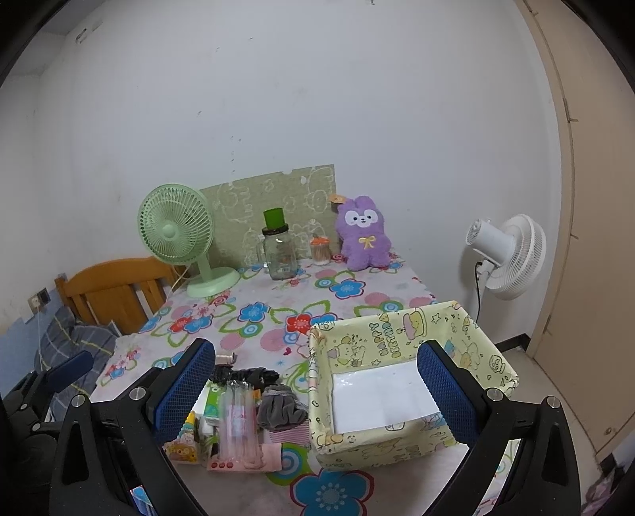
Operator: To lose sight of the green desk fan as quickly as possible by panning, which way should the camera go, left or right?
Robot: right
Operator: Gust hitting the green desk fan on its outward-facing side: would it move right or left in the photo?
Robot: right
